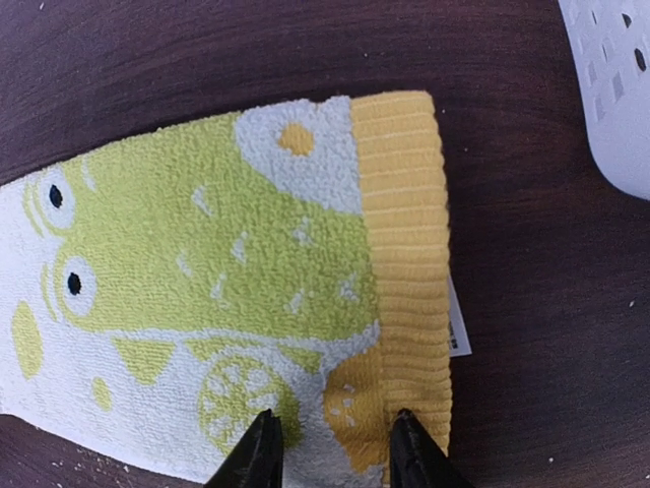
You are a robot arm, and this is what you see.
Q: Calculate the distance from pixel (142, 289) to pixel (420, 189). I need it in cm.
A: approx 8.9 cm
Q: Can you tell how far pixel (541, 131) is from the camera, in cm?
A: Around 8.9 cm.
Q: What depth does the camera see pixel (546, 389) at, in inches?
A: About 3.4 in from the camera.
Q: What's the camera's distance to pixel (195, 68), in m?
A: Close to 0.106 m.
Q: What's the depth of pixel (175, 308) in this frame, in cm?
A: It's about 9.7 cm away.
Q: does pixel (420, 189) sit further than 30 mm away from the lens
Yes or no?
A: Yes.
